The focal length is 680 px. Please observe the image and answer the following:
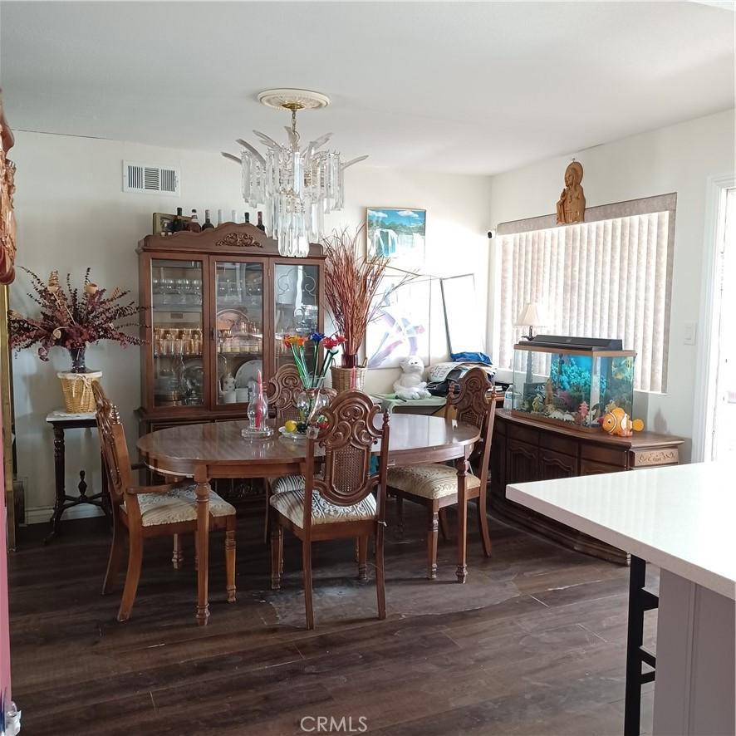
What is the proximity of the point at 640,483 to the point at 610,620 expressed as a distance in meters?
1.35

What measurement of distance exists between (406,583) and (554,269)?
2641mm

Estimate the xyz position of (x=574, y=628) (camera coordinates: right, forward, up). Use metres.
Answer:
(0.90, 2.96, -1.14)

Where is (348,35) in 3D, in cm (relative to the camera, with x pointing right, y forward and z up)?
(-8, 264, 129)

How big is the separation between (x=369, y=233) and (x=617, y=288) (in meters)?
1.87

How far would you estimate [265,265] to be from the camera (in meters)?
4.55

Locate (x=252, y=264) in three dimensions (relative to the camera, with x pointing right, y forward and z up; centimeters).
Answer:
(-78, 455, 69)

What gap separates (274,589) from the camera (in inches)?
131

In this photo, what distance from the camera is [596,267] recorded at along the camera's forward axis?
456cm

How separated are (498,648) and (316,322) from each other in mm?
2667

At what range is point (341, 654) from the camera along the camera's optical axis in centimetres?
273

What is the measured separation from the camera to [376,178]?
5.21 meters

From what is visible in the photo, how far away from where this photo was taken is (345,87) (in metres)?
3.26

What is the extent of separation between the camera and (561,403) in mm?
4324

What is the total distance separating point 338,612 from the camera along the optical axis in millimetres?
3092

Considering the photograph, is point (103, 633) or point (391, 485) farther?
point (391, 485)

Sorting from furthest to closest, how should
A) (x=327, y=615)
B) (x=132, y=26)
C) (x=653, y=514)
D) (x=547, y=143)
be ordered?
(x=547, y=143) > (x=327, y=615) > (x=132, y=26) > (x=653, y=514)

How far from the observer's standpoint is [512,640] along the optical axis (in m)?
2.86

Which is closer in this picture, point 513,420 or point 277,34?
point 277,34

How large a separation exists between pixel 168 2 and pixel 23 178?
2307 millimetres

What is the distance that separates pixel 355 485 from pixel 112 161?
9.21ft

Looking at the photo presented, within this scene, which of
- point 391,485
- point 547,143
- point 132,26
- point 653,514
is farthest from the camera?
point 547,143

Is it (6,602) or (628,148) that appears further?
(628,148)
